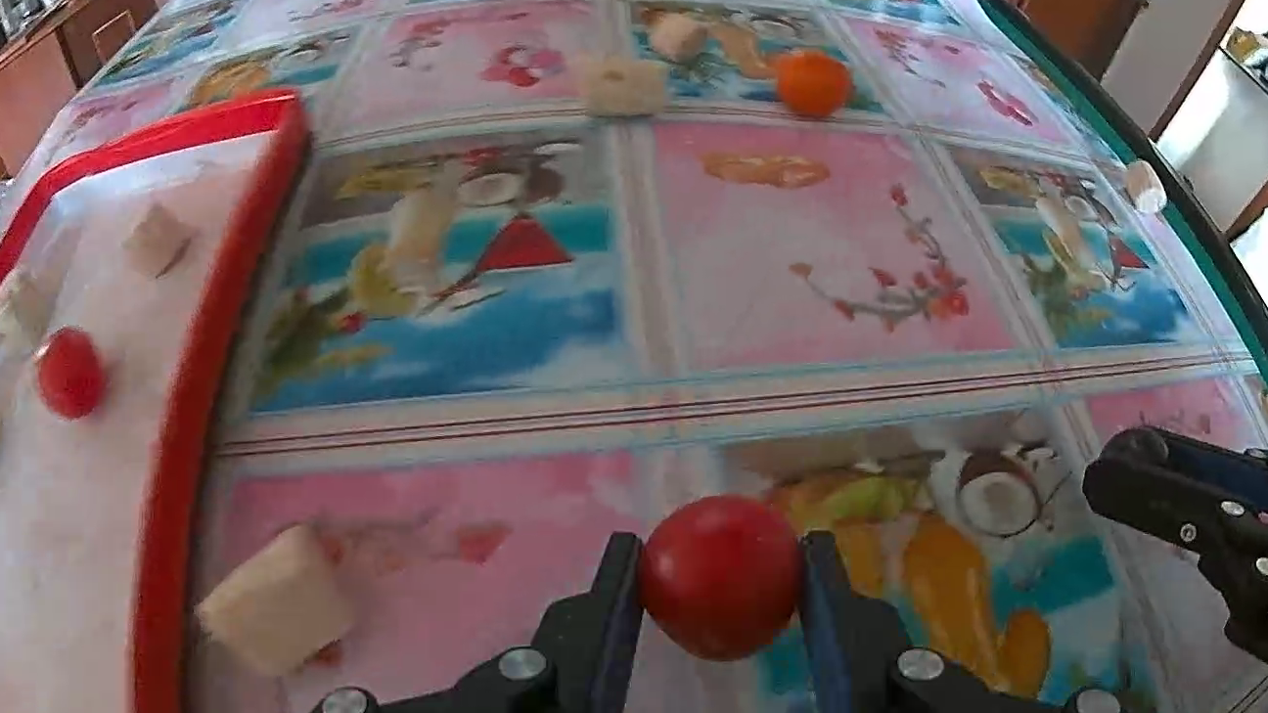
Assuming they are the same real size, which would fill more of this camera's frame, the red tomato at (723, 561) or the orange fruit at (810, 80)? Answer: the red tomato
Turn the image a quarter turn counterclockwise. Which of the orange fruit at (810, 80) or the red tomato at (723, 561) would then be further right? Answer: the red tomato
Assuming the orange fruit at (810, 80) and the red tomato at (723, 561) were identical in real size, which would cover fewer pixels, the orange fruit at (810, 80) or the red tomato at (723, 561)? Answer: the orange fruit
